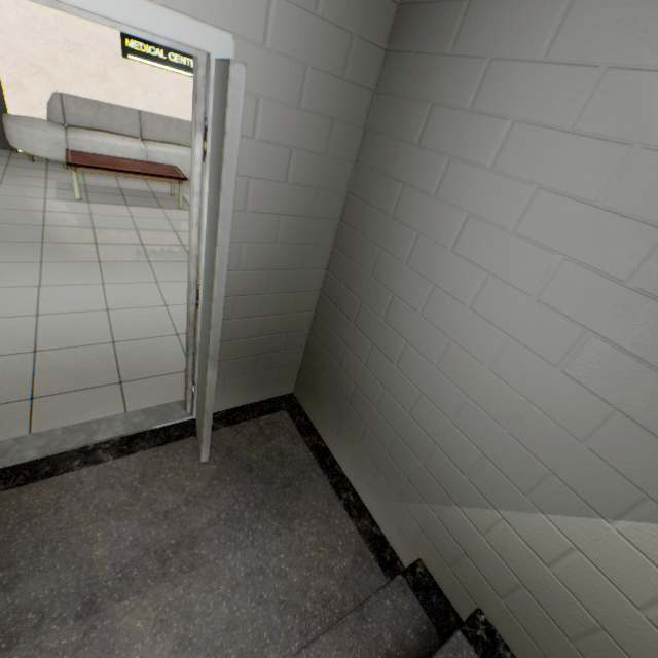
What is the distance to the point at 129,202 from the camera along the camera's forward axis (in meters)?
5.39

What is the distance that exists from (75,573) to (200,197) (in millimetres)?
1853

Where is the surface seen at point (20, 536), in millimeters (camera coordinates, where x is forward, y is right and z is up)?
(1588, -1491, -1000)

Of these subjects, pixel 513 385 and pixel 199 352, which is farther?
pixel 199 352

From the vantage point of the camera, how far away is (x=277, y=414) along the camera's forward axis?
2588 mm

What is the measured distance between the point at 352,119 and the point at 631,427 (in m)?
1.74

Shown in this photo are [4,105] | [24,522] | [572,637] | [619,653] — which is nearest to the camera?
[619,653]

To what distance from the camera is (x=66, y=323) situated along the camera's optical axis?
2814 mm

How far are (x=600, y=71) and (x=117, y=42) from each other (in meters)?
8.02

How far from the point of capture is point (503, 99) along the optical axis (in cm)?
118

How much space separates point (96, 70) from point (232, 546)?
26.5 feet

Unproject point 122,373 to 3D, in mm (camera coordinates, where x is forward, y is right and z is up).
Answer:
(2533, -1587, -344)

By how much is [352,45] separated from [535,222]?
45.4 inches

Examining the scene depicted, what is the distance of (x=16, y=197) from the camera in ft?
14.7

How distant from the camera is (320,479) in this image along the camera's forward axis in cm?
223

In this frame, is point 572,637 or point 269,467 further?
point 269,467

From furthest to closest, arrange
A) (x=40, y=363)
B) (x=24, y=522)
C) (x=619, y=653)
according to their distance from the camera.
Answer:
(x=40, y=363) → (x=24, y=522) → (x=619, y=653)

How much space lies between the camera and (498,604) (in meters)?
1.45

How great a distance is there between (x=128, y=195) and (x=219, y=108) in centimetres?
555

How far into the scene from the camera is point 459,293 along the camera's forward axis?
1.42 m

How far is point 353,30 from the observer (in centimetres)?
146

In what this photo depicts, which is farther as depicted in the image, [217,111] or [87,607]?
[87,607]

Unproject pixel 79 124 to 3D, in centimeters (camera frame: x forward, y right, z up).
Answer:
(602, -456, 374)
